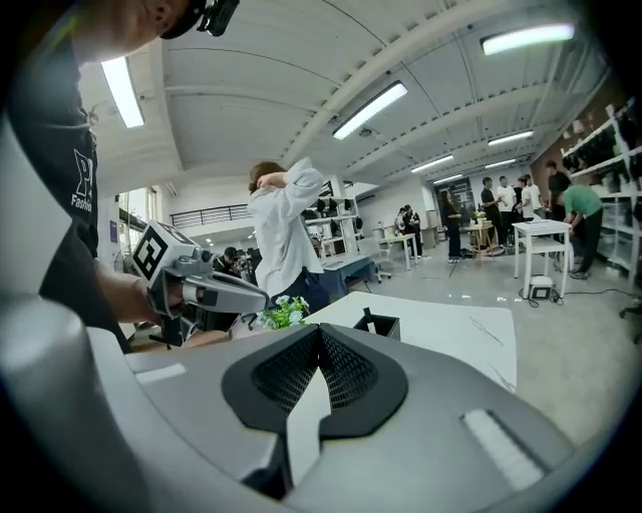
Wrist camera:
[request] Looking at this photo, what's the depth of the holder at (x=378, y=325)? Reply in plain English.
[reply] Relative to the camera, the holder at (x=378, y=325) sits at a depth of 34.6 centimeters.
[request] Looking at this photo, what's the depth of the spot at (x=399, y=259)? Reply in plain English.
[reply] Relative to the camera, the spot at (x=399, y=259) sits at a depth of 420.3 centimeters.
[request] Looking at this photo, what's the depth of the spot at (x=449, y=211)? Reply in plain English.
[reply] Relative to the camera, the spot at (x=449, y=211) sits at a depth of 252.8 centimeters.
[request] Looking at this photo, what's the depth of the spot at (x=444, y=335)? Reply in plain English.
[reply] Relative to the camera, the spot at (x=444, y=335) sits at a depth of 32.8 centimeters.
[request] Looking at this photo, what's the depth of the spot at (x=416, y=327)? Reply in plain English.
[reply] Relative to the camera, the spot at (x=416, y=327) sits at a depth of 40.8 centimeters.
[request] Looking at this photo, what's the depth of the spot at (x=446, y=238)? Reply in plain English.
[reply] Relative to the camera, the spot at (x=446, y=238) sits at a depth of 516.4 centimeters.
